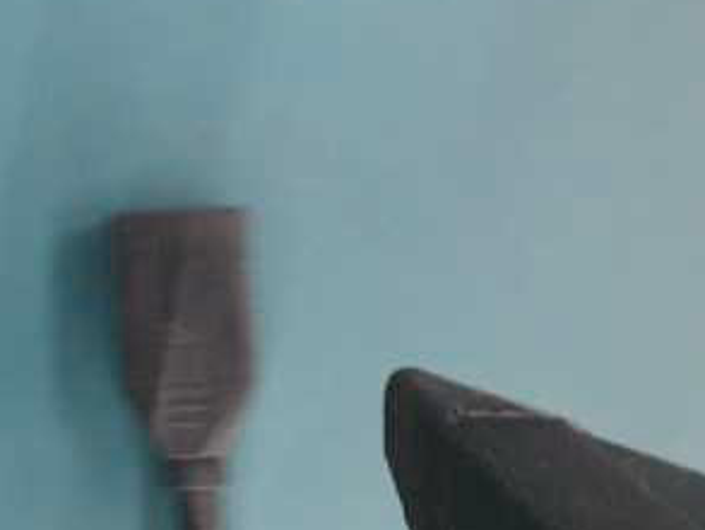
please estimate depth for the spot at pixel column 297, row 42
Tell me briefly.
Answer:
Approximately 19.2 cm.
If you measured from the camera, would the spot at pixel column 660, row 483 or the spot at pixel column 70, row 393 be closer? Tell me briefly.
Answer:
The spot at pixel column 660, row 483, it seems.
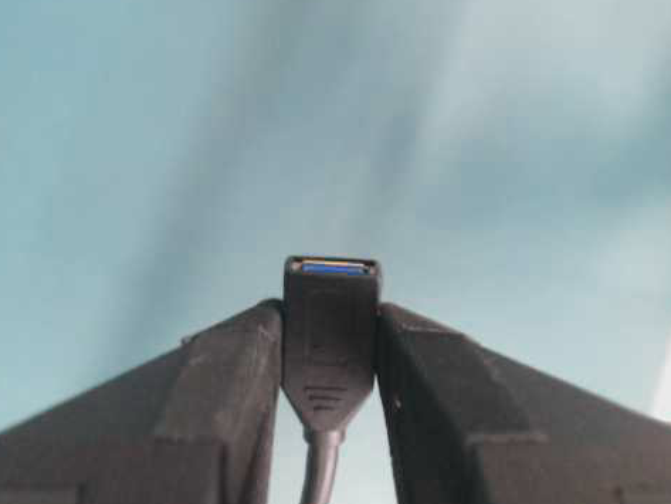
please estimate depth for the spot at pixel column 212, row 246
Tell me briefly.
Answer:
Approximately 30.9 cm.
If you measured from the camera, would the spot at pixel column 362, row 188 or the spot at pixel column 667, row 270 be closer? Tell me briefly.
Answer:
The spot at pixel column 362, row 188, it seems.
